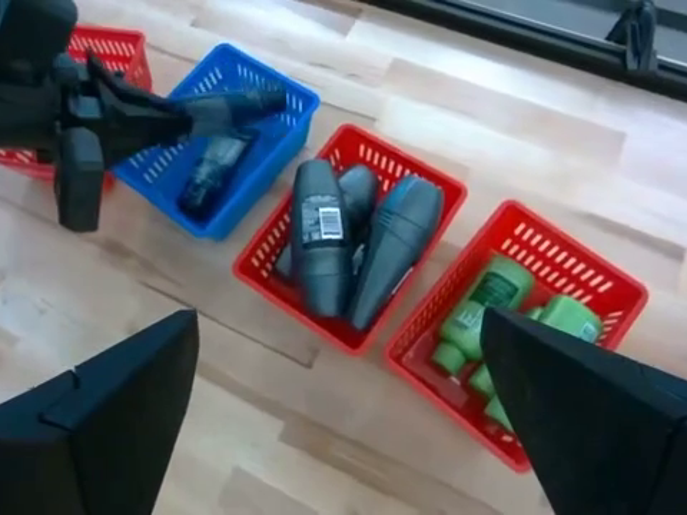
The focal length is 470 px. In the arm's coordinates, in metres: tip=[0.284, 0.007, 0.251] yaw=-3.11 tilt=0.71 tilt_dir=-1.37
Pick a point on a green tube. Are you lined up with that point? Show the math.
Green tube: pixel (501, 286)
Where the gripper would land if lowered straight down: (369, 392)
Offset right in the image ≈ 0.101 m
Offset up in the image ≈ 0.075 m
Image right, in the arm's axes = (cos(yaw), sin(yaw)) = (cos(-3.11), sin(-3.11)) = (-1.000, -0.032)
Image up, in the arm's axes = (-sin(yaw), cos(yaw)) = (0.032, -1.000)
Move = offset right × image right + offset up × image up = 0.101 × (-1.000, -0.032) + 0.075 × (0.032, -1.000) = (-0.099, -0.078) m
New position = tip + move = (0.284, 0.007) + (-0.099, -0.078) = (0.185, -0.071) m
Distance to move = √((-0.099)² + (-0.078)²) = 0.126 m
Lined up (within 0.02 m)? 0.126 ≥ 0.02, so no
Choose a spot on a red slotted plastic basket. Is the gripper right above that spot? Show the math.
Red slotted plastic basket: pixel (116, 45)
Where the gripper would land if lowered straight down: (369, 392)
Offset right in the image ≈ -0.220 m
Offset up in the image ≈ 0.308 m
Image right, in the arm's axes = (cos(yaw), sin(yaw)) = (cos(-3.11), sin(-3.11)) = (-1.000, -0.032)
Image up, in the arm's axes = (-sin(yaw), cos(yaw)) = (0.032, -1.000)
Move = offset right × image right + offset up × image up = -0.220 × (-1.000, -0.032) + 0.308 × (0.032, -1.000) = (0.230, -0.301) m
New position = tip + move = (0.284, 0.007) + (0.230, -0.301) = (0.514, -0.294) m
Distance to move = √(0.230² + (-0.301)²) = 0.379 m
Lined up (within 0.02 m)? 0.379 ≥ 0.02, so no
